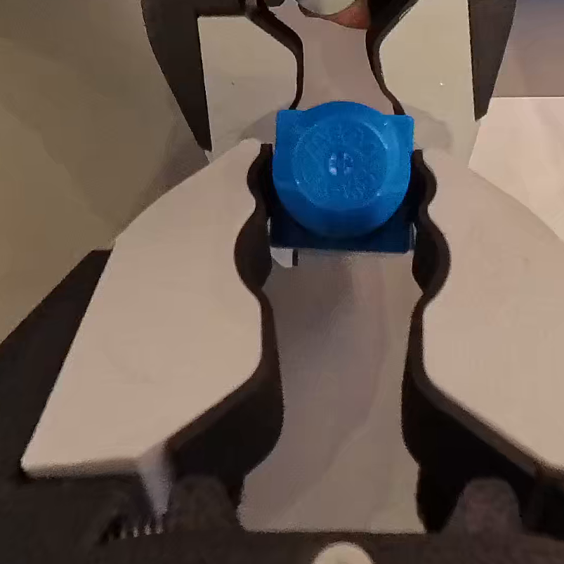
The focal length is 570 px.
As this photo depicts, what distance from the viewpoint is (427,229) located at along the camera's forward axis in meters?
0.099

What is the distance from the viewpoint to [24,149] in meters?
0.260

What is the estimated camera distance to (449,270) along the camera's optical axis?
90mm

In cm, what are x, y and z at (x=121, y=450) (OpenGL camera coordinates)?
(-1.8, -1.8, -7.1)

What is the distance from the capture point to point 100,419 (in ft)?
0.244

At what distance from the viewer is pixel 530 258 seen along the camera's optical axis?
0.090 m

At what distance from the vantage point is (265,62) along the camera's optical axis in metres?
0.150

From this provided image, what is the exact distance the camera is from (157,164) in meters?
0.263

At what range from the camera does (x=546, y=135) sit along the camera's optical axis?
0.282 m

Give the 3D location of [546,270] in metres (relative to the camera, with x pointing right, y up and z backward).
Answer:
(0.043, 0.003, -0.087)

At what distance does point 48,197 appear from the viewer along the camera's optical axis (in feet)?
0.833

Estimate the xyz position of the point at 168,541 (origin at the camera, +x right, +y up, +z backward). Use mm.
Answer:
(-10, -23, -59)
